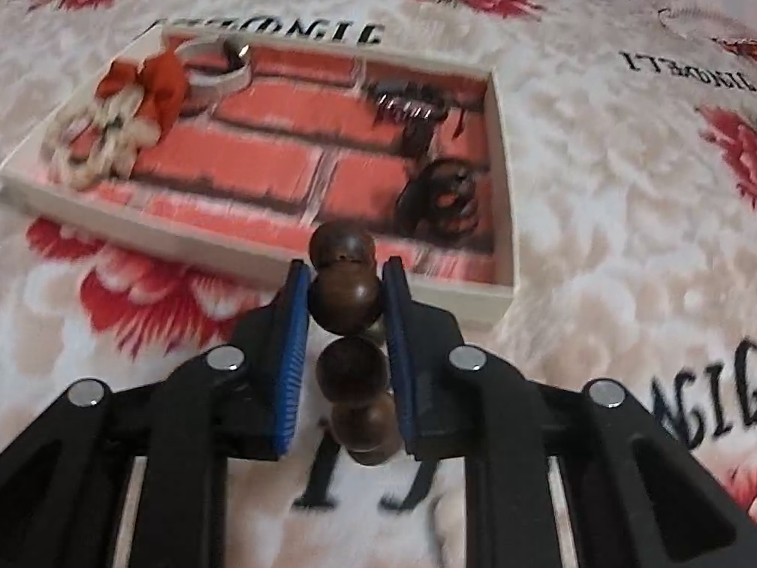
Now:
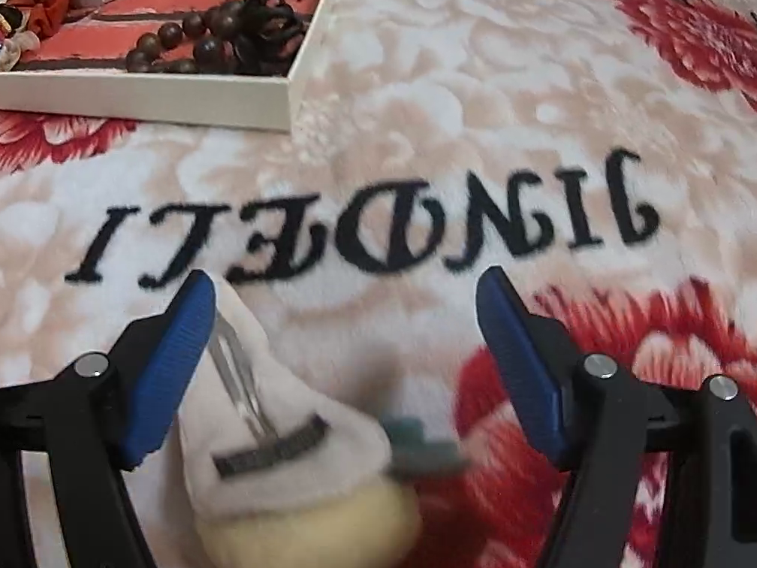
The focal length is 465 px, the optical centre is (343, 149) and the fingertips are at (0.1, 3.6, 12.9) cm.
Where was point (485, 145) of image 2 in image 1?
[657, 344]
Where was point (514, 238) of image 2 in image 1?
[682, 434]
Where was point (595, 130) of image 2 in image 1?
[727, 318]
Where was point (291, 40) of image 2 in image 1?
[467, 204]
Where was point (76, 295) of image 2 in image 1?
[312, 523]
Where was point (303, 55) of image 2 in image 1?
[508, 244]
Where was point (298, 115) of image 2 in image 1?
[505, 312]
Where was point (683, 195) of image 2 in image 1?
out of view
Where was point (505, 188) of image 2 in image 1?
[674, 387]
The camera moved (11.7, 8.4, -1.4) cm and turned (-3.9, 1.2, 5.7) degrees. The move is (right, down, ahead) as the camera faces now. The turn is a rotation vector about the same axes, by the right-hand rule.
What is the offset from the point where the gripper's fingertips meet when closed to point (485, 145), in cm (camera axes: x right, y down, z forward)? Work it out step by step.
In image 1: (657, 344)
Lens distortion: too large to triangulate
Estimated depth ≈ 23.4 cm
Right of the camera ≈ 7.4 cm
Down from the camera ≈ -0.2 cm
Offset = (right, down, depth) - fingertips = (7.4, -0.2, 23.4) - (0.1, 3.6, 12.9) = (7.3, -3.8, 10.5) cm
Between the fingers? no
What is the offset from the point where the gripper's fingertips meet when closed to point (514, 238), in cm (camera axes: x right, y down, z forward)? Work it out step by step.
In image 1: (682, 434)
Lens distortion: too large to triangulate
Estimated depth ≈ 18.8 cm
Right of the camera ≈ 7.4 cm
Down from the camera ≈ 3.8 cm
Offset = (right, down, depth) - fingertips = (7.4, 3.8, 18.8) - (0.1, 3.6, 12.9) = (7.3, 0.2, 5.9) cm
Between the fingers? no
